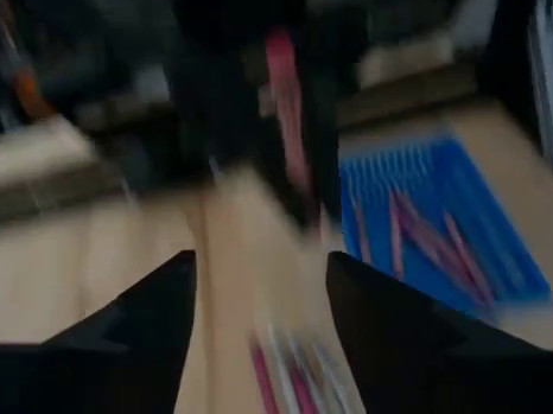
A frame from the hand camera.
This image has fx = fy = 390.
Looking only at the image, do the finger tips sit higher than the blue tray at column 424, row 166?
no
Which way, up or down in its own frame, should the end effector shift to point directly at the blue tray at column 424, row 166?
down
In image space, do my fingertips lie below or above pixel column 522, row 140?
below
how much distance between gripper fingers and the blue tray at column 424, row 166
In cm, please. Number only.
29.6
